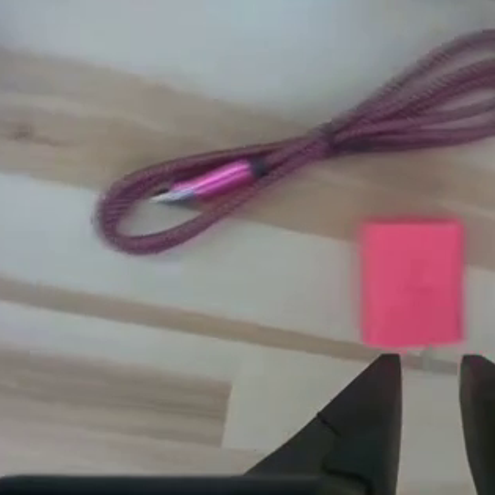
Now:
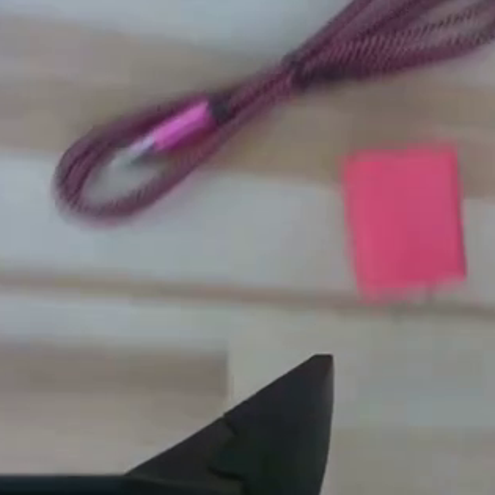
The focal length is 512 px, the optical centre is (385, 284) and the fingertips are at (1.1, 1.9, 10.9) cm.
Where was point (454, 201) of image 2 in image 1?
[458, 272]
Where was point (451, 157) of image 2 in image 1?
[459, 233]
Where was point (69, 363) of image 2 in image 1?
[79, 380]
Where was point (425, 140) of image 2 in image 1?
[433, 210]
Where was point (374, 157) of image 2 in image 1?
[390, 224]
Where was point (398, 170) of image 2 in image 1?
[410, 239]
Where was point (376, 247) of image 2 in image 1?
[384, 305]
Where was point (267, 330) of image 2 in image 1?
[272, 368]
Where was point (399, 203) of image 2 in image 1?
[409, 268]
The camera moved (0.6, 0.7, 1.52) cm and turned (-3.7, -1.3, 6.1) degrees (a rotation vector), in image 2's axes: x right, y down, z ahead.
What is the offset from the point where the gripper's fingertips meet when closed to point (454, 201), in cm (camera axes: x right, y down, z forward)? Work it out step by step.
Same point in image 1: (458, 272)
Lens distortion: small
Corrected for the turn = (458, 272) rotated by (3.7, 1.3, -6.1) degrees = (467, 230)
Parallax in y = 230 − 201 = 29 px
Pixels from centre = 230 − 284 = -54 px
Depth = (focal length × move down − pixels from centre × move ahead) / parallax = (512 × 0.7 − (-54) × 1.52) / 29 = (358.4 − (-82.08)) / 29 = 440.48 / 29 = 15.2 cm
Right of the camera = (x − centre x) × depth / focal length = (454 − 385) × 15.2 / 512 = 2.0 cm
Down from the camera = (y − centre y) × depth / focal length = (201 − 284) × 15.2 / 512 = -2.5 cm
From the fingertips = (right, down, depth) − fingertips = (2.0, -2.5, 15.2) − (1.1, 1.9, 10.9) = (0.9, -4.4, 4.3) cm
Between the fingers? no
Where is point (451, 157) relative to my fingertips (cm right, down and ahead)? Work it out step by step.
Same point in image 1: (459, 233)
Lens distortion: small
Corrected for the turn = (459, 233) rotated by (3.7, 1.3, -6.1) degrees = (464, 191)
Parallax in y = 191 − 157 = 34 px
Pixels from centre = 191 − 284 = -93 px
Depth = (focal length × move down − pixels from centre × move ahead) / parallax = (512 × 0.7 − (-93) × 1.52) / 34 = (358.4 − (-141.36)) / 34 = 499.76 / 34 = 14.7 cm
Right of the camera = (x − centre x) × depth / focal length = (451 − 385) × 14.7 / 512 = 1.9 cm
Down from the camera = (y − centre y) × depth / focal length = (157 − 284) × 14.7 / 512 = -3.6 cm
From the fingertips = (right, down, depth) − fingertips = (1.9, -3.6, 14.7) − (1.1, 1.9, 10.9) = (0.8, -5.5, 3.8) cm
Between the fingers? no
